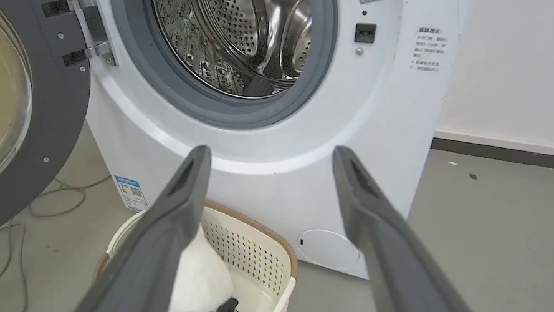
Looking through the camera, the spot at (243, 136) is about 19.8 in away.
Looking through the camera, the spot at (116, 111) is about 21.5 in away.
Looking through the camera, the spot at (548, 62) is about 28.0 in away.
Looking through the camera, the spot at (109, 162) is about 25.6 in away.
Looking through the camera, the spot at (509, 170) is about 34.2 in away.
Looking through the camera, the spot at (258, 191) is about 21.3 in away.
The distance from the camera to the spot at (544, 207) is 30.0 in.
